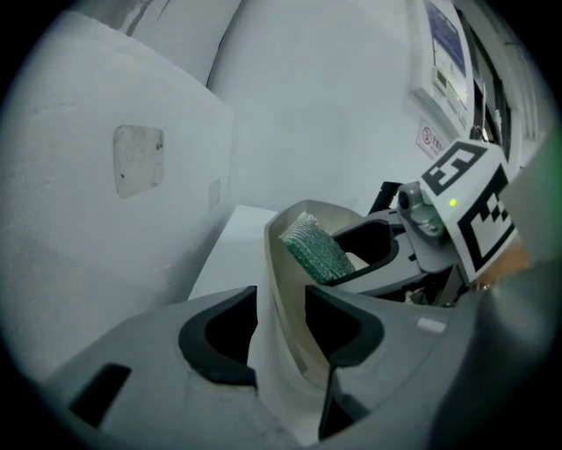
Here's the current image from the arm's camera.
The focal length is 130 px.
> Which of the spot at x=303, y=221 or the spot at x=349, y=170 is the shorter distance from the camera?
the spot at x=303, y=221
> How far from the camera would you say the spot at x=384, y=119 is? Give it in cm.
~27.0 cm
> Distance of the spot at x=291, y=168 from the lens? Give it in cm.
~33.1 cm
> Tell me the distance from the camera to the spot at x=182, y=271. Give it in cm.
~17.5 cm
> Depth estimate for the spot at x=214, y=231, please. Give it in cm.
~29.7 cm
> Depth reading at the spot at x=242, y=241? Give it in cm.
~23.9 cm
